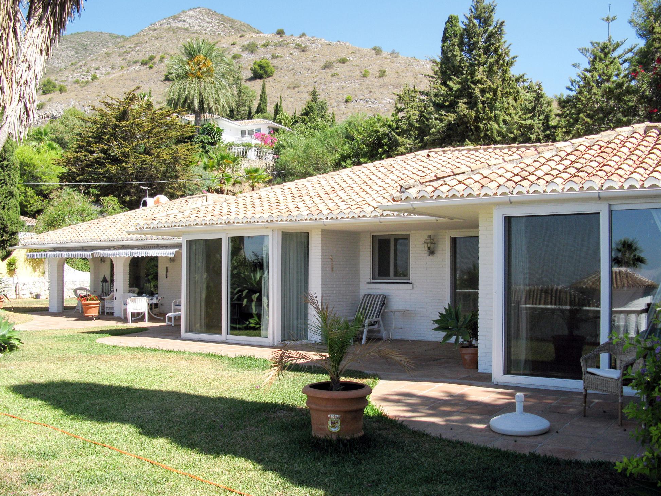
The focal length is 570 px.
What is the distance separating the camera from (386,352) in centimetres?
654

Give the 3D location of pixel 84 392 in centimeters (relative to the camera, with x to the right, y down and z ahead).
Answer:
(-393, 231, 908)

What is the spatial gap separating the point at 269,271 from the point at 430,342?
4592mm

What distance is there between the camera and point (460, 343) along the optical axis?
11.5 meters

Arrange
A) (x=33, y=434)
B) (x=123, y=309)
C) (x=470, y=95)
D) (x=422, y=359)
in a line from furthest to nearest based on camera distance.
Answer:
(x=470, y=95), (x=123, y=309), (x=422, y=359), (x=33, y=434)

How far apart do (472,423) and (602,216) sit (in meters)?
3.76

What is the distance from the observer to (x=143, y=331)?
1788 cm

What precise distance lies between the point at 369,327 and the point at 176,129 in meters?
36.8

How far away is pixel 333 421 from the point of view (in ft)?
20.6

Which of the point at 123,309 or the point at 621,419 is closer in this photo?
the point at 621,419

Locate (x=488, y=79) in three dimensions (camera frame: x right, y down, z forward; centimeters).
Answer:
(859, -918, 3111)

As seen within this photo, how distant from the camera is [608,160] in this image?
9.29 m

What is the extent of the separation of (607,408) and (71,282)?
108 ft

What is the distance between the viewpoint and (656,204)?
8295mm

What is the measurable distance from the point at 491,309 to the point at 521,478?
491cm

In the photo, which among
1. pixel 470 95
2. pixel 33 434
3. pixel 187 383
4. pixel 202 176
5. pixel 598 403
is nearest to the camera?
pixel 33 434

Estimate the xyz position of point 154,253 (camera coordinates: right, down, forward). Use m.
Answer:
(-6.31, 0.19, 20.36)

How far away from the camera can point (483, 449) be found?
6.14 m

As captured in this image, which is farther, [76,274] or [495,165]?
[76,274]

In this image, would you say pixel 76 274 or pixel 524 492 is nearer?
pixel 524 492

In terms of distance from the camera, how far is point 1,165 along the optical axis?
1129 inches

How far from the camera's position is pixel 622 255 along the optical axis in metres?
8.48

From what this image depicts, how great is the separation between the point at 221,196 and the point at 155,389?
15702 millimetres
